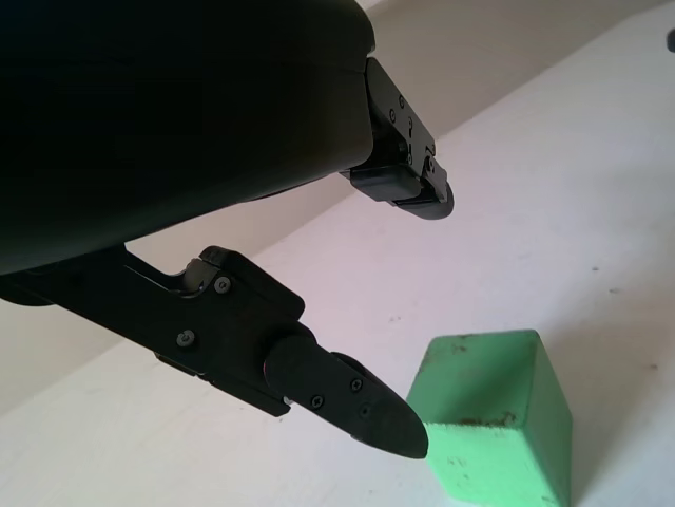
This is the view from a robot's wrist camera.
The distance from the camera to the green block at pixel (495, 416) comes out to fourteen centimetres.
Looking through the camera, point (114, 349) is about sixty centimetres away.
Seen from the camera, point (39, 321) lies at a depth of fifty-nine centimetres.
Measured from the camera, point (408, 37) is fifty-six centimetres away.
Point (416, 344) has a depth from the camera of twenty-seven centimetres.
